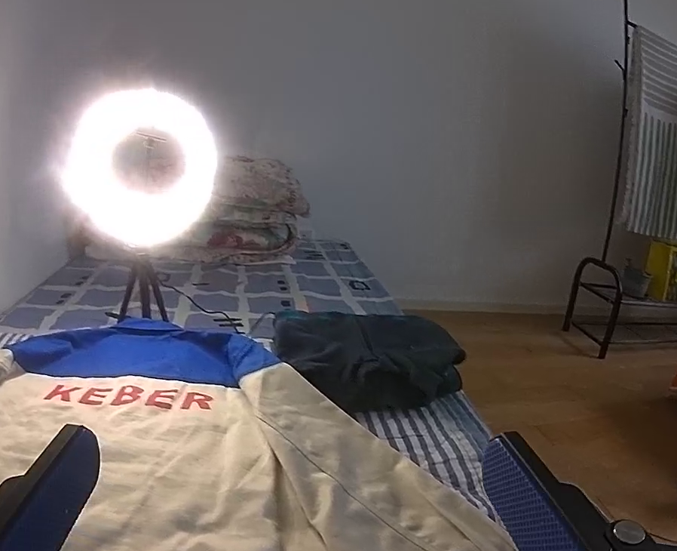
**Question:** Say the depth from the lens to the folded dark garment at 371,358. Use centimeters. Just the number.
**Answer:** 72.2

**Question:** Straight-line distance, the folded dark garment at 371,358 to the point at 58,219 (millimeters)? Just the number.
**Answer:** 1087

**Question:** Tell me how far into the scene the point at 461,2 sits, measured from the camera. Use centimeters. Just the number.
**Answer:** 180.9

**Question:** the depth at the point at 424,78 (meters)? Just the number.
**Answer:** 1.881

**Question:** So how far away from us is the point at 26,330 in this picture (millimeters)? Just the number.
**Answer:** 813

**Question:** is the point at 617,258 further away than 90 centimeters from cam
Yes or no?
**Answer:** Yes

